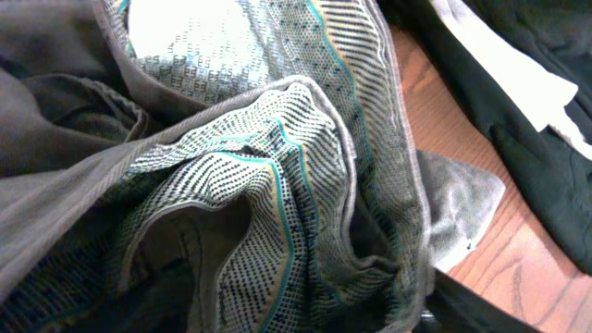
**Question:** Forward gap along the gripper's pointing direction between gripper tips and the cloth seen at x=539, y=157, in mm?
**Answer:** 200 mm

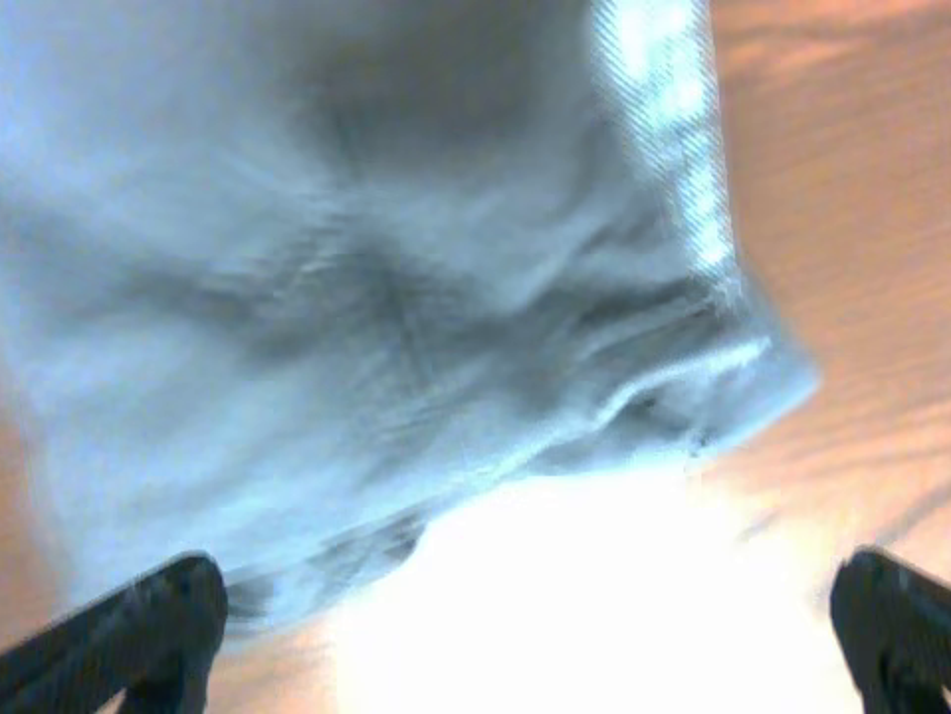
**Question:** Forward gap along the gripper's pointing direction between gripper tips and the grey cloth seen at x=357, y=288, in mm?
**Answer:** 170 mm

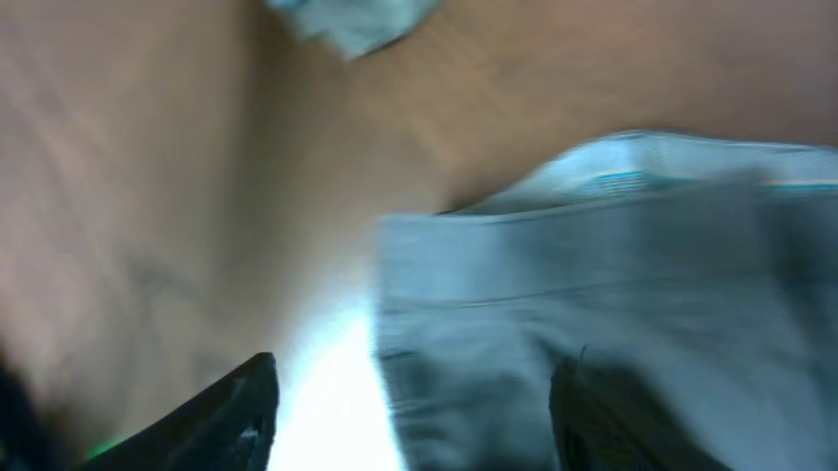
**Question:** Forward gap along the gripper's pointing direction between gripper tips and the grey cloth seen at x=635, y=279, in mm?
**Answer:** 84 mm

